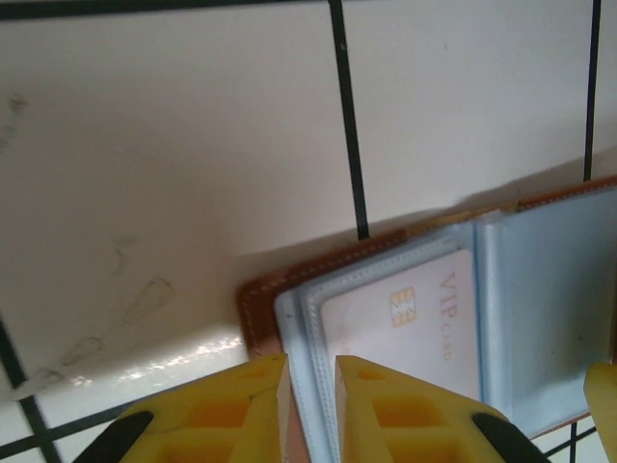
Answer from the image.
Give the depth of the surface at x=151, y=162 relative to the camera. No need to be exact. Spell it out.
Ninety-five millimetres
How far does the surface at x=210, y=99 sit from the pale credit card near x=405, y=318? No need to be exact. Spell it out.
Eighty-five millimetres
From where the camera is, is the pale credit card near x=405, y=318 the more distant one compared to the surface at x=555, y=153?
No
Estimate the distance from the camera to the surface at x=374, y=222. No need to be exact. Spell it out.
One hundred twenty millimetres
